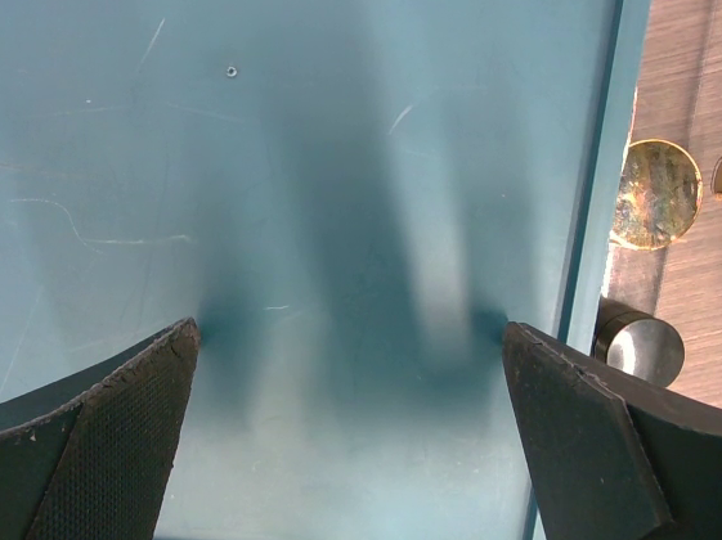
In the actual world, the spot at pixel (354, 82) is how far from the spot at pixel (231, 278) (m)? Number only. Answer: 0.065
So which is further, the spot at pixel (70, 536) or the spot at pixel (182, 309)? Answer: spot at pixel (182, 309)
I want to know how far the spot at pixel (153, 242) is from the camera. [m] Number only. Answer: 0.146
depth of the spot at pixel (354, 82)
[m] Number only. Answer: 0.136
